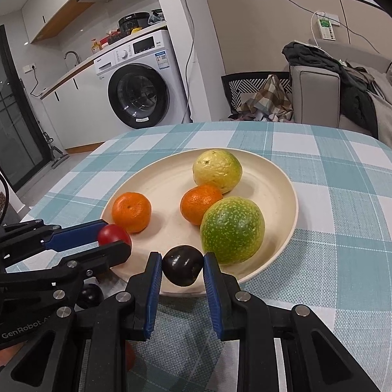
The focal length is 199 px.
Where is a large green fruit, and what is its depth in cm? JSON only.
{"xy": [232, 230], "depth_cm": 12.8}
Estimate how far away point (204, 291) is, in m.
0.12
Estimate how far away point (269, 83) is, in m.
1.18
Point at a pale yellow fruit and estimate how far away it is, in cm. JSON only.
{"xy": [217, 171], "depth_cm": 18.8}
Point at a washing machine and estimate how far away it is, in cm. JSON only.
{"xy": [140, 84], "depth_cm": 127.2}
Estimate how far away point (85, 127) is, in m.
1.69
